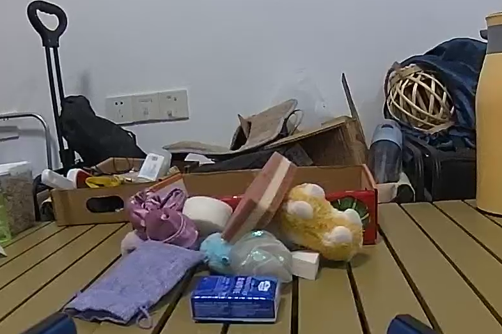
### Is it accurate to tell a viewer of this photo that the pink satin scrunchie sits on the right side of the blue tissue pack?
No.

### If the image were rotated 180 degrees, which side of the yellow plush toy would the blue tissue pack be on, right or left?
Right.

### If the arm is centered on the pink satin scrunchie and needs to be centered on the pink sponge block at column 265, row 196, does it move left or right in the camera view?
Right.

